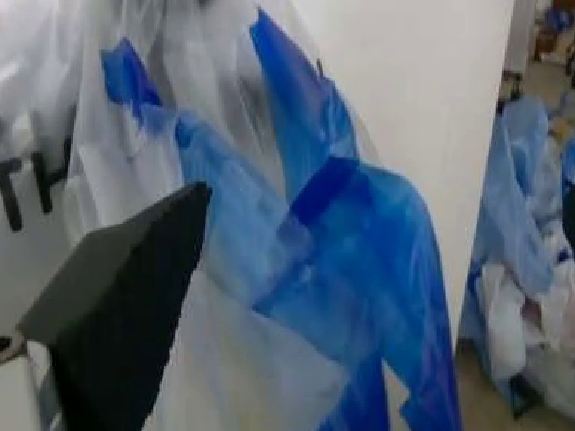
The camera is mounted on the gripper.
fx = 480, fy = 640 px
Q1. So is the point at x=406, y=65 further from the camera than 83 cm, would you say?
A1. No.

Q2. How much distance separates the camera from the point at x=209, y=11?
A2. It's roughly 31.8 cm from the lens.

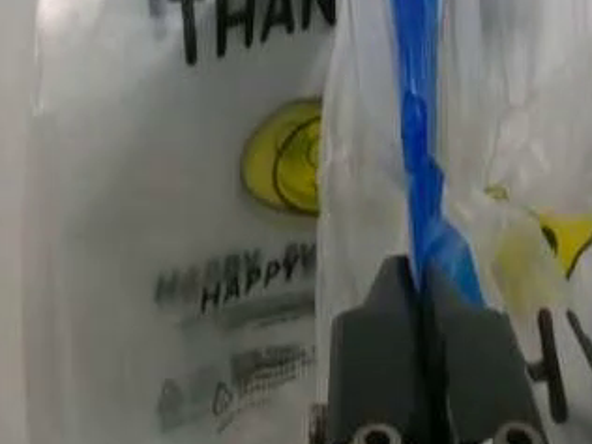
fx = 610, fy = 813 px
Q3. So is the point at x=471, y=413 further from the camera than 5 cm, would you say?
A3. Yes.

Q4. How much distance separates the camera from the point at x=12, y=375?
A4. It's roughly 41.8 cm from the lens.

